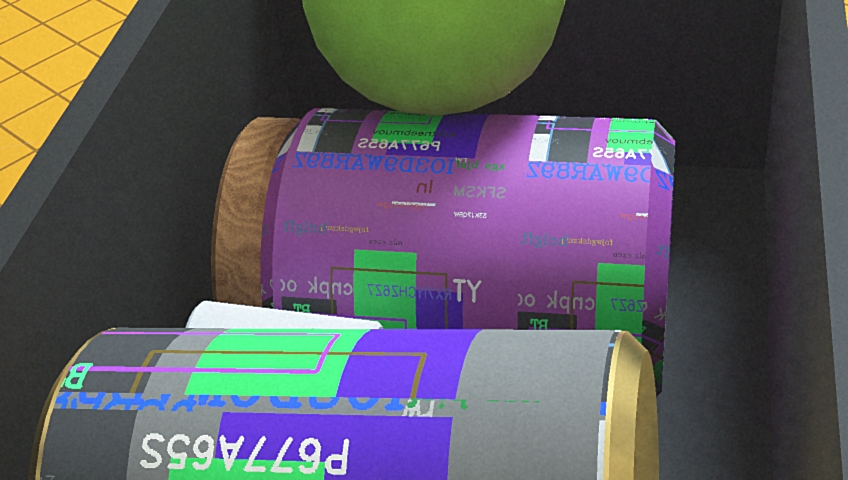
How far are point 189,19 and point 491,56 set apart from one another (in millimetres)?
102

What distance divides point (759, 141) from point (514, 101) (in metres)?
0.091

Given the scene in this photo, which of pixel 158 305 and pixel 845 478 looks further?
pixel 158 305

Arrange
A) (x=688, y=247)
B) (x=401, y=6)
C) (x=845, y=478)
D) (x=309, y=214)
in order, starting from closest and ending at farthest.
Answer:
(x=845, y=478) < (x=401, y=6) < (x=309, y=214) < (x=688, y=247)

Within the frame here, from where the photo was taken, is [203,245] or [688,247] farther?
[688,247]

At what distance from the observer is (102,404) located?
26.6 centimetres

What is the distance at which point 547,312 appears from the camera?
1.165ft

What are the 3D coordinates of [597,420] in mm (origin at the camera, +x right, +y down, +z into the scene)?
(32, 33, 240)

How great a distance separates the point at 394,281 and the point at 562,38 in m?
0.148

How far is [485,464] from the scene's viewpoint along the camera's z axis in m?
0.241

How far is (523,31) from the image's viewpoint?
1.167ft

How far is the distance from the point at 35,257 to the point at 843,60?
0.674ft

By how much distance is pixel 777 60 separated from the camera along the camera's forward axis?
0.453 m

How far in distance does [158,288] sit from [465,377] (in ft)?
0.529

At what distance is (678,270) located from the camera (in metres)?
0.451

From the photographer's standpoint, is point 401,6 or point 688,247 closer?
point 401,6

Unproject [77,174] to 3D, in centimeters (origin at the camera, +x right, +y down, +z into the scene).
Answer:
(-8.7, -1.6, 33.2)

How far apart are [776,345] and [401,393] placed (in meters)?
0.178

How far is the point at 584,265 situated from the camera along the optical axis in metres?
0.351

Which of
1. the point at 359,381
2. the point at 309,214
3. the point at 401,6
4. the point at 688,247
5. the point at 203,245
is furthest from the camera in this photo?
the point at 688,247

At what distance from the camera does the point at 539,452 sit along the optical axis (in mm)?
239

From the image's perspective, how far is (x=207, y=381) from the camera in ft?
0.866

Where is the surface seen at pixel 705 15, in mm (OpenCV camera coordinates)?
(97, -77, 453)
